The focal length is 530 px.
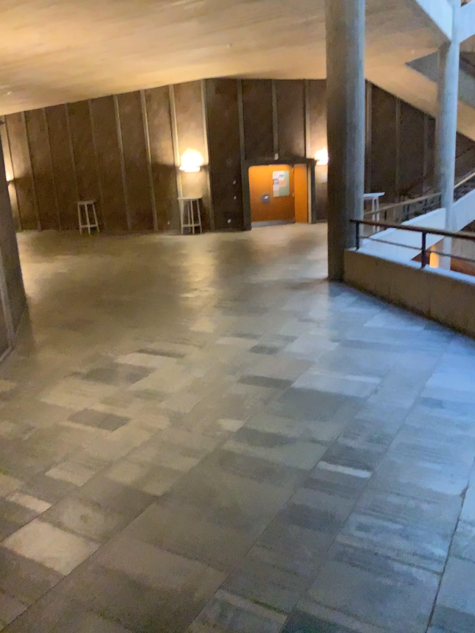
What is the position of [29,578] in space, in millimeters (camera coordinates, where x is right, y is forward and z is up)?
(-851, 2162, -1108)

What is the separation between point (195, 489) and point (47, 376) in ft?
7.66

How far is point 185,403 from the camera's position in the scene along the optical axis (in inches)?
151

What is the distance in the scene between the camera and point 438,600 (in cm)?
196

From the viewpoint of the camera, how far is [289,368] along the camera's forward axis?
174 inches

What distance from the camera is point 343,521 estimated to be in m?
2.43

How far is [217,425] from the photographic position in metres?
3.46

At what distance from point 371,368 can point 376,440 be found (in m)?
1.24

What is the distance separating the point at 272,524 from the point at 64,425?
177 centimetres

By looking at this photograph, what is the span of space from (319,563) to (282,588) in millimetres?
209

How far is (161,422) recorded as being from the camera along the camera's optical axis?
11.6 feet

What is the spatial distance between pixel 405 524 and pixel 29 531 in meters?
1.75

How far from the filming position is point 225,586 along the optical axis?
82.2 inches

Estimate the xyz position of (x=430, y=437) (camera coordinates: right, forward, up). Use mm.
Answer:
(1165, 3156, -770)

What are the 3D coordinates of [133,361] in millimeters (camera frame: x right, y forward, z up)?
(-937, 4789, -469)

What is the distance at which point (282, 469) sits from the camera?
289 cm

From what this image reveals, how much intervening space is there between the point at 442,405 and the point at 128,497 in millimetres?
2167

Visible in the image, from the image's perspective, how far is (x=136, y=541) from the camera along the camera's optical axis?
7.79 feet
